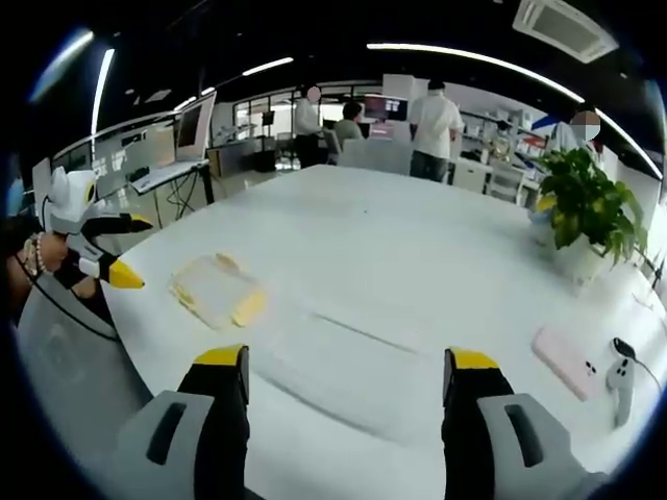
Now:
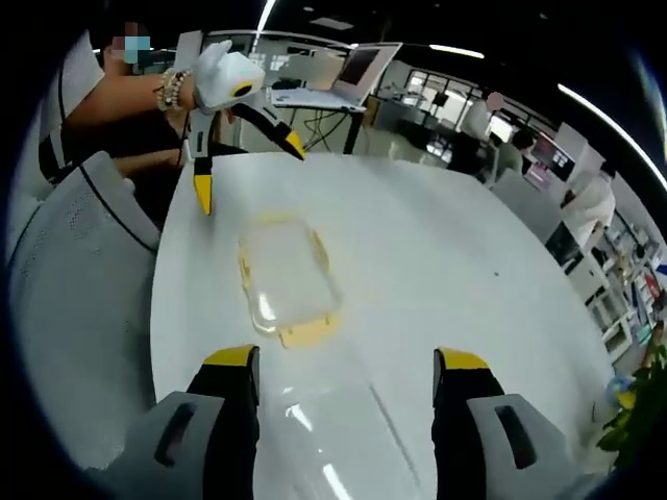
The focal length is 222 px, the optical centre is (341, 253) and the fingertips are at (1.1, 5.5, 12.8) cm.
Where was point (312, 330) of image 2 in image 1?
[251, 305]
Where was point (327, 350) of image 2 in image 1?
[269, 311]
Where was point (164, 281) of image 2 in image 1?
[137, 349]
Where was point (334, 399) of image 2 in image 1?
[295, 335]
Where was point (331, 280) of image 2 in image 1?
[246, 275]
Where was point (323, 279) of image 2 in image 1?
[240, 278]
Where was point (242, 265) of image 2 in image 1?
[184, 300]
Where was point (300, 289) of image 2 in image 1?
[229, 290]
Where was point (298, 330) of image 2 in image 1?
[242, 310]
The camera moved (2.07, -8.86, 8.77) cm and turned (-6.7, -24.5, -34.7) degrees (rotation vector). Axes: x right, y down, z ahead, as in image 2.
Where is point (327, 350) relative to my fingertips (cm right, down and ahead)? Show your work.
Same point in image 1: (269, 311)
Lens distortion: too large to triangulate
Depth ≈ 21.5 cm
Right of the camera ≈ -1.5 cm
Down from the camera ≈ 10.1 cm
From the fingertips = (right, down, depth) - fingertips = (-1.5, 10.1, 21.5) - (1.1, 5.5, 12.8) = (-2.6, 4.6, 8.7) cm
Is that point where the fingertips would close? no
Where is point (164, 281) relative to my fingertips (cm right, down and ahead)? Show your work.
Same point in image 1: (137, 349)
Lens distortion: too large to triangulate
Depth ≈ 21.1 cm
Right of the camera ≈ -22.4 cm
Down from the camera ≈ 3.5 cm
From the fingertips = (right, down, depth) - fingertips = (-22.4, 3.5, 21.1) - (1.1, 5.5, 12.8) = (-23.5, -2.0, 8.3) cm
Is that point where the fingertips would close? no
